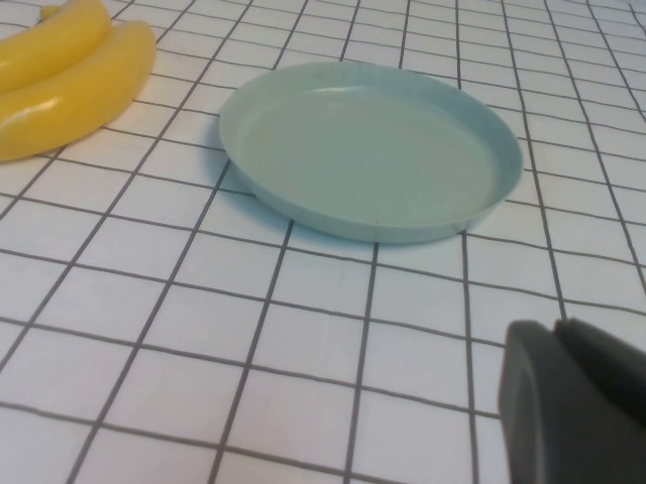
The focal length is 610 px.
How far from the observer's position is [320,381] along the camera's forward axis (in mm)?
271

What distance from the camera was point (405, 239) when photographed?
337mm

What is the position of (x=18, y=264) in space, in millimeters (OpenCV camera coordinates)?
(-152, 5, 310)

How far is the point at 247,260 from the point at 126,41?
194 millimetres

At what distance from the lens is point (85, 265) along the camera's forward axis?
1.033 feet

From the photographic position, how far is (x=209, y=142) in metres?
0.405

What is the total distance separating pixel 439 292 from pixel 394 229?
4.1 centimetres

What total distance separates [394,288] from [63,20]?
0.286m

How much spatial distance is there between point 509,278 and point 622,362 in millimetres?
247

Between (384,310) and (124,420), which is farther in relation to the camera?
(384,310)

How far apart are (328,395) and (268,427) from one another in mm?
30

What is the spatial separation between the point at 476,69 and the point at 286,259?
0.295 m

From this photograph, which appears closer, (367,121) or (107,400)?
(107,400)

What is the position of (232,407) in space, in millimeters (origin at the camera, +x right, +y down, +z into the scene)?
(-37, 64, 257)

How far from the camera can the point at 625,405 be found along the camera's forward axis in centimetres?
7.9

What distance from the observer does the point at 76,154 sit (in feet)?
1.249

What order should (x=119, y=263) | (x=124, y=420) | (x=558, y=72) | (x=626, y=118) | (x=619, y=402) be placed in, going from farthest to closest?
1. (x=558, y=72)
2. (x=626, y=118)
3. (x=119, y=263)
4. (x=124, y=420)
5. (x=619, y=402)

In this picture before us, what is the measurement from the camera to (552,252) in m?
0.356

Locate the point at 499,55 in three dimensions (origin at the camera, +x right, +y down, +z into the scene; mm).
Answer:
(159, -178, 550)

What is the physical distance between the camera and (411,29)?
22.70 inches

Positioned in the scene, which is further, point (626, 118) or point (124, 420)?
point (626, 118)

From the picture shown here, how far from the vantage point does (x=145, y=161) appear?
383mm

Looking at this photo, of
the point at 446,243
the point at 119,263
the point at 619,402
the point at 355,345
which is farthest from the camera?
the point at 446,243
